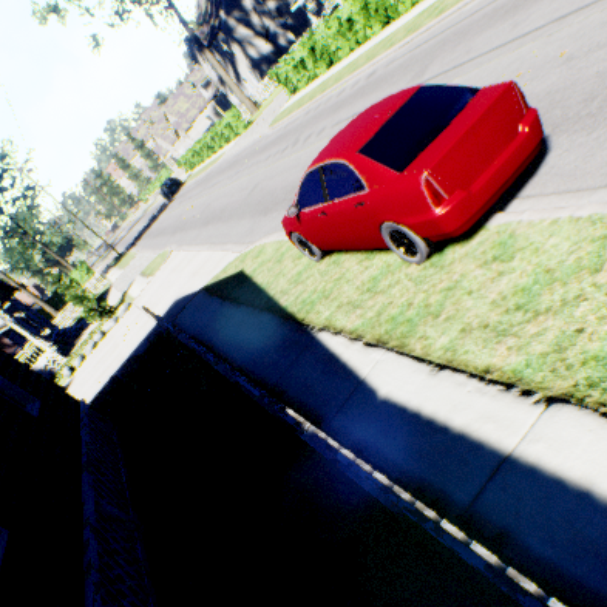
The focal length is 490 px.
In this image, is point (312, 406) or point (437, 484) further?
point (312, 406)

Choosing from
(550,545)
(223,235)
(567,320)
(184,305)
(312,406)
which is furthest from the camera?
(223,235)

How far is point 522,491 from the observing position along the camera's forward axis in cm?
330

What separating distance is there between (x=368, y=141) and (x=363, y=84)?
13.5m

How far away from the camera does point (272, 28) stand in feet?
176

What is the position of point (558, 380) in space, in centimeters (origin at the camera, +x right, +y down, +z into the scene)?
(196, 61, 378)

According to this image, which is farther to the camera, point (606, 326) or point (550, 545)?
point (606, 326)

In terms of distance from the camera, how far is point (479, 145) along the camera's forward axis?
18.7 feet

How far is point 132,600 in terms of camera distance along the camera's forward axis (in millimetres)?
5255

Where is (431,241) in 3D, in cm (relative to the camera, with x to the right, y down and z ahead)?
(153, -70, 610)

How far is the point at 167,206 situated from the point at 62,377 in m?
30.8

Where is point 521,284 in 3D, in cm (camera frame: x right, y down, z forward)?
(211, -15, 489)

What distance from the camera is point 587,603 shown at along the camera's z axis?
2.55 meters

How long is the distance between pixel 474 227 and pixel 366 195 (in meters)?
1.38

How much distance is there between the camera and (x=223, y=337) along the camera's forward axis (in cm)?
1033

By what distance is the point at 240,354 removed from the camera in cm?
896

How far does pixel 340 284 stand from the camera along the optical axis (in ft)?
26.0

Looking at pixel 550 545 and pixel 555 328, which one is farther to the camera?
pixel 555 328

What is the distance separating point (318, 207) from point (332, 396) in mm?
3134

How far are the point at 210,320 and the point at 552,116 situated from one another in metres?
7.87

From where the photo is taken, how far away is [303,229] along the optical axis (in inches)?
337

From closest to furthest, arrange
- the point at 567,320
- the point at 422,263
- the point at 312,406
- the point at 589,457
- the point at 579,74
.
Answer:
1. the point at 589,457
2. the point at 567,320
3. the point at 312,406
4. the point at 422,263
5. the point at 579,74

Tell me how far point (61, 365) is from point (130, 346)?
13.5 meters
